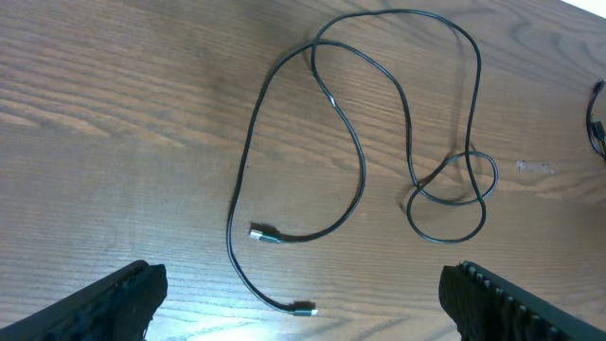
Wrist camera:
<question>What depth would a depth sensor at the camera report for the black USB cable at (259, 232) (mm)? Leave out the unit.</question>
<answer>333</answer>
